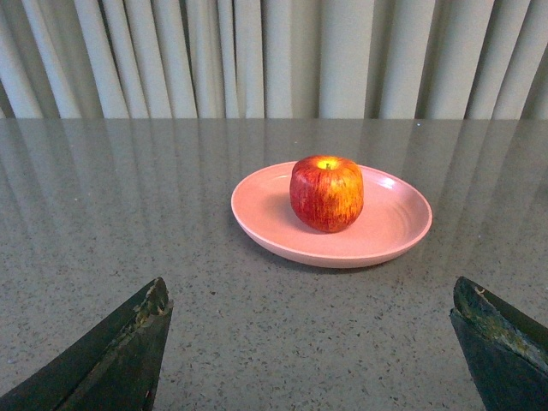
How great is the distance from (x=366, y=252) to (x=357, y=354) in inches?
4.28

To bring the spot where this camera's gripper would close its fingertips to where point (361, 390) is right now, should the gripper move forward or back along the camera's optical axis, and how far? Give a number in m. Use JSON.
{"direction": "forward", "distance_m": 0.097}

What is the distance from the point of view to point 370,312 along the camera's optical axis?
0.827 feet

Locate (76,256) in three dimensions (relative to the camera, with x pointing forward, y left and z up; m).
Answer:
(0.310, 0.180, -0.042)

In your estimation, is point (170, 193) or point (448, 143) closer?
point (170, 193)

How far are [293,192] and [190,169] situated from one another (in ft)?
0.71

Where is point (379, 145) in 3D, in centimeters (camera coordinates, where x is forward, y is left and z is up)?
(59.6, -18.5, 11.4)

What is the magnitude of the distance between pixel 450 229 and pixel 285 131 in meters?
0.38

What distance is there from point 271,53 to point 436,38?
326 millimetres

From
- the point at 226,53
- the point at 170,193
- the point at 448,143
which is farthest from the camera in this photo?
the point at 226,53

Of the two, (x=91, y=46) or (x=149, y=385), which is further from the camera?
(x=91, y=46)

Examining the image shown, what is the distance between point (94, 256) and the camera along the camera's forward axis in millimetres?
310

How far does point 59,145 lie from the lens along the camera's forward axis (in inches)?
22.97

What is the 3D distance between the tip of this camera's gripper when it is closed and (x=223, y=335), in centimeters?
15.3

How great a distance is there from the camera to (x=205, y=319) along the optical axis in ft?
0.80

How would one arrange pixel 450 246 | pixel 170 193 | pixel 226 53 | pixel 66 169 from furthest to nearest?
pixel 226 53
pixel 66 169
pixel 170 193
pixel 450 246

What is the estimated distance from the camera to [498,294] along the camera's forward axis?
27.2 centimetres

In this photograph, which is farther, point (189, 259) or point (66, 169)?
point (66, 169)

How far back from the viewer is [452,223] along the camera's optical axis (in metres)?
0.37

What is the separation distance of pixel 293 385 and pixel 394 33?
67.4cm

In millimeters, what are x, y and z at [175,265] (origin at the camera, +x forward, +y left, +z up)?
(299, 86, -49)

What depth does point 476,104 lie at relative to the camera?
2.375ft

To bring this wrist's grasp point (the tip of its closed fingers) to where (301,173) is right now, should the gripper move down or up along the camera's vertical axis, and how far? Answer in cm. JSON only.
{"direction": "up", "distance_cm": 5.5}

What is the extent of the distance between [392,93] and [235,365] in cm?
65.9

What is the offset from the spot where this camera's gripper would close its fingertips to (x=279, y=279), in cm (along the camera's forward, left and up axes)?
(18.1, 0.4, -3.6)

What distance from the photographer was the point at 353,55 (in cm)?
66.3

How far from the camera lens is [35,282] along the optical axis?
0.913 ft
